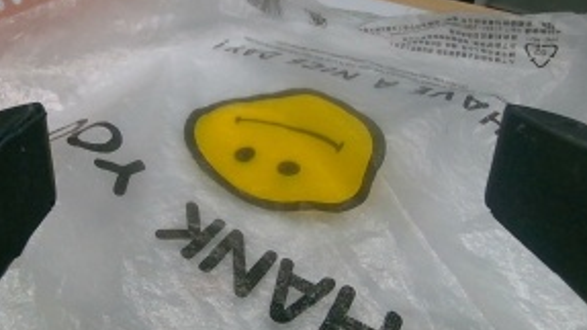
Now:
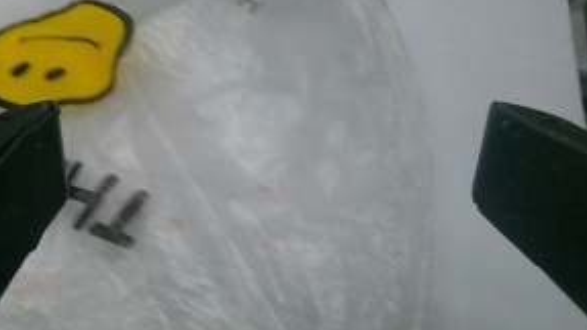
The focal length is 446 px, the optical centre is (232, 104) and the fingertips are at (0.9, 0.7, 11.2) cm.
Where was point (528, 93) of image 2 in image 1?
out of view
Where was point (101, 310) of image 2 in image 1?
out of view
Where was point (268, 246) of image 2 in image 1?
out of view
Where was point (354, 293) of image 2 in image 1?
out of view
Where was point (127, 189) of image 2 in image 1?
out of view
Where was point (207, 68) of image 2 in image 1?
[461, 192]
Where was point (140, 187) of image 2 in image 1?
out of view
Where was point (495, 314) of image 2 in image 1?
out of view
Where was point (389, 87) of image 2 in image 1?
out of view
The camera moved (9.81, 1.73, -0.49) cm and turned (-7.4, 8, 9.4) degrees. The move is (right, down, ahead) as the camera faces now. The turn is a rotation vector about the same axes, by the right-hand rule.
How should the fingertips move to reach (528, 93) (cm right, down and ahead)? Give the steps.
In image 1: out of view, so can't triangulate
Depth by eye ≈ 22.3 cm
Right of the camera ≈ 15.0 cm
Down from the camera ≈ -0.5 cm
Offset = (right, down, depth) - fingertips = (15.0, -0.5, 22.3) - (0.9, 0.7, 11.2) = (14.1, -1.2, 11.1) cm
Between the fingers? no
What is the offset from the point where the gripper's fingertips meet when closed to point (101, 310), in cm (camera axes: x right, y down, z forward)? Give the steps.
In image 1: out of view, so can't triangulate
Depth by eye ≈ 15.3 cm
Right of the camera = (x - centre x) · depth / focal length = (101 - 232) · 15.3 / 446 = -4.5 cm
Down from the camera = (y - centre y) · depth / focal length = (310 - 104) · 15.3 / 446 = 7.1 cm
Offset = (right, down, depth) - fingertips = (-4.5, 7.1, 15.3) - (0.9, 0.7, 11.2) = (-5.4, 6.4, 4.1) cm
Between the fingers? no
